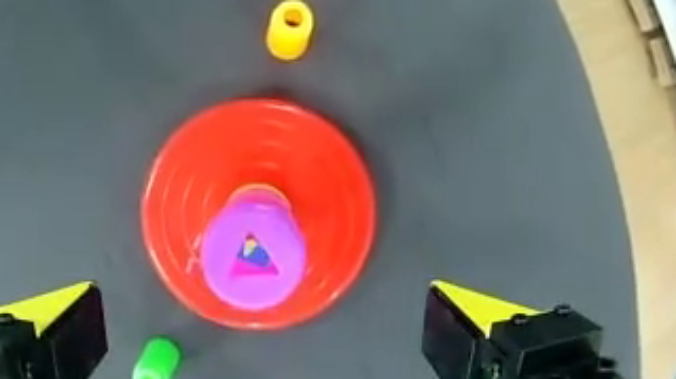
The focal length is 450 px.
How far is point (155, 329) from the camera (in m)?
0.321
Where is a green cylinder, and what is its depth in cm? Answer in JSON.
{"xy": [162, 354], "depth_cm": 30.0}
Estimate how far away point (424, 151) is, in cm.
34.2
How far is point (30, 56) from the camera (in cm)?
33.9
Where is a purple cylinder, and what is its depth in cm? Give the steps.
Position in the image: (251, 242)
Endpoints: (201, 270), (297, 230)
Apparent size = √((297 - 201)² + (270 - 230)²) = 104 px
Physical size ≈ 3.1 cm
Distance = focal length · physical size / apparent size = 450 · 3.1 / 104 = 13.4 cm
